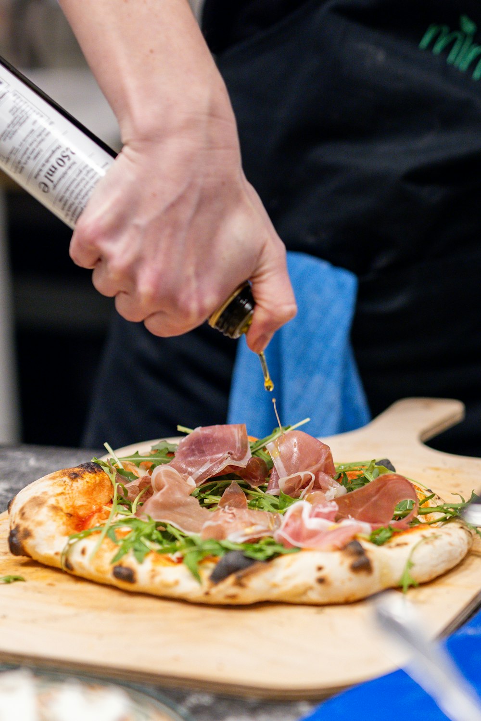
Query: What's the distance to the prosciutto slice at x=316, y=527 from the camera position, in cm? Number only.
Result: 75.6
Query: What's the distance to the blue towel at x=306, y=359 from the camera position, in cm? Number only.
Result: 112.1
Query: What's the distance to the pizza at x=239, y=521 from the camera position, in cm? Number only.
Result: 76.7
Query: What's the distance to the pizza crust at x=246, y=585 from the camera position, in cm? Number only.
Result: 71.7
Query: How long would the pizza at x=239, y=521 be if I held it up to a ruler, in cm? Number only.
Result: 29.8
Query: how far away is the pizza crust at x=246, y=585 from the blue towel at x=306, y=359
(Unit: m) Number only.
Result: 0.429
